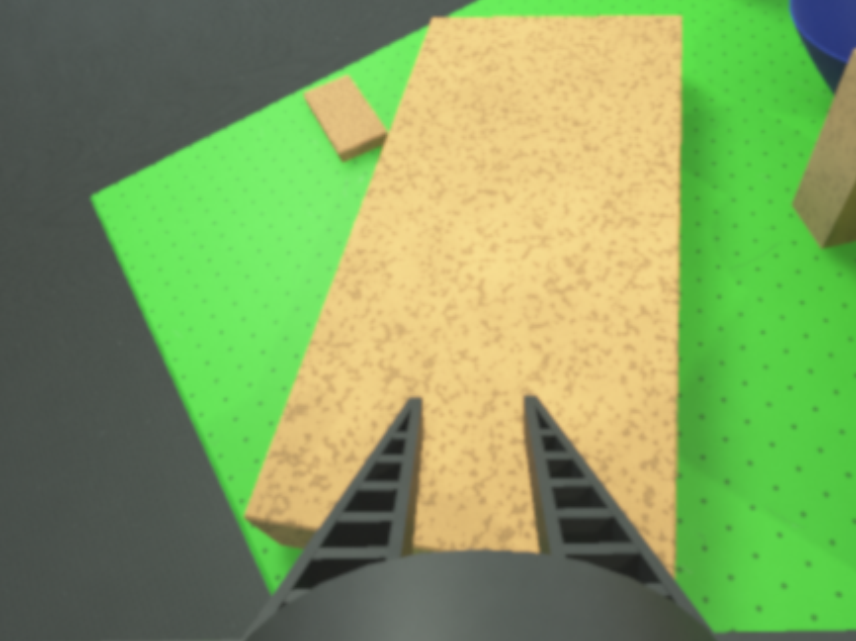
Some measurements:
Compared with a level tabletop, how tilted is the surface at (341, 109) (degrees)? 0
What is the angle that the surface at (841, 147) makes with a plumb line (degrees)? 0
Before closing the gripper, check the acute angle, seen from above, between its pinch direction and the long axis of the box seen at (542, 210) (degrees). 78
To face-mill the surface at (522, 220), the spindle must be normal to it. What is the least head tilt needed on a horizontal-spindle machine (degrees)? 90
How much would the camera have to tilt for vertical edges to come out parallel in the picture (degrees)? 55
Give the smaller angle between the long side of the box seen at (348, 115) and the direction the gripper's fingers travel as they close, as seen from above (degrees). 64
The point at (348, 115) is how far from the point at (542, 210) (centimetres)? 13
